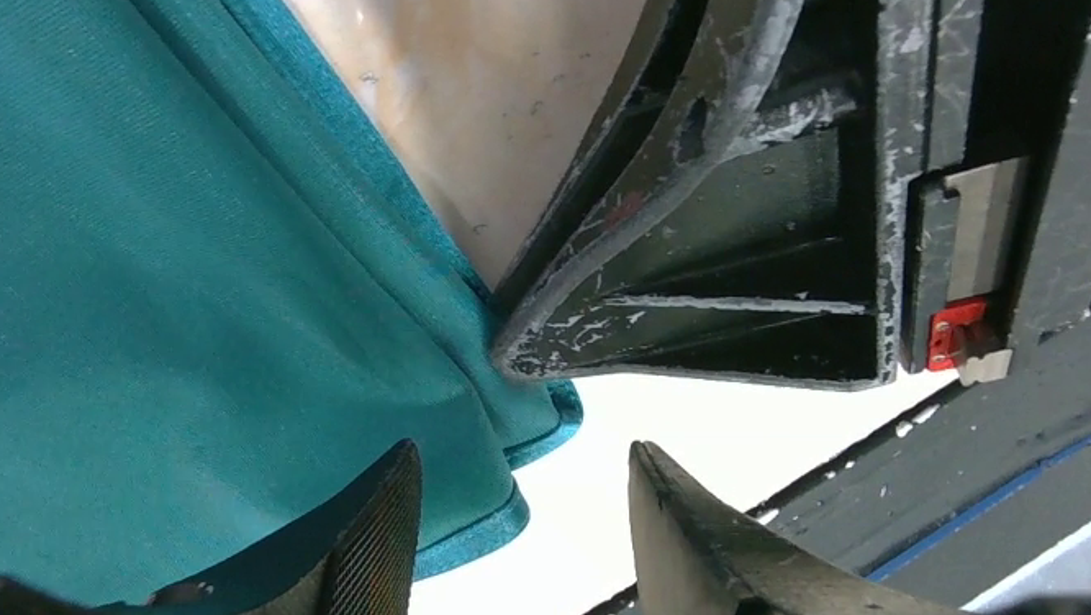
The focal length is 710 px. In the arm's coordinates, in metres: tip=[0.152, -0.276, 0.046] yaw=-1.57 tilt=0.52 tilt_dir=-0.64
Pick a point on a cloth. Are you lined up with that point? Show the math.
Cloth: pixel (154, 312)
Where the gripper would land: (483, 388)
Gap right in the picture ~ -0.069 m
Gap up in the picture ~ 0.029 m
Picture right, in the arm's axes = (cos(yaw), sin(yaw)) = (cos(-1.57), sin(-1.57)) = (0.001, -1.000)
Picture up, in the arm's axes = (-sin(yaw), cos(yaw)) = (1.000, 0.001)
Move = gap right * picture right + gap up * picture up = -0.069 * (0.001, -1.000) + 0.029 * (1.000, 0.001) = (0.029, 0.069) m
New position = tip + move = (0.152, -0.276) + (0.029, 0.069) = (0.181, -0.207) m
Length of the move = sqrt(0.029**2 + 0.069**2) = 0.075 m
Lined up (within 0.02 m)? 0.075 >= 0.02, so no
